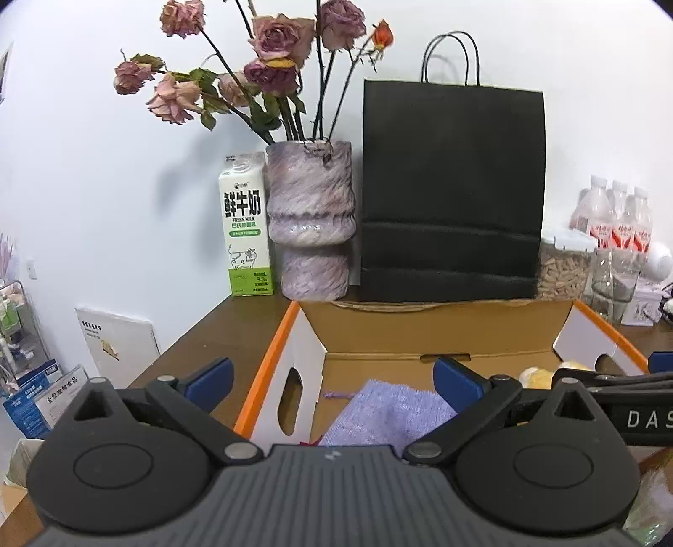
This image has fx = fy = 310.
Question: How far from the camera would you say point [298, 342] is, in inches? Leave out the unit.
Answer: 11.2

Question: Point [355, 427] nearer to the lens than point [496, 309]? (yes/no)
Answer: yes

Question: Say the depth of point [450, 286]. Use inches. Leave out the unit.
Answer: 16.6

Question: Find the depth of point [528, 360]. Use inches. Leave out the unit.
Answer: 12.2

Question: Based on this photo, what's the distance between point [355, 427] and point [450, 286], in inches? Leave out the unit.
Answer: 10.5

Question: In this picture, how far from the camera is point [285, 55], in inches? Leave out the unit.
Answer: 10.8

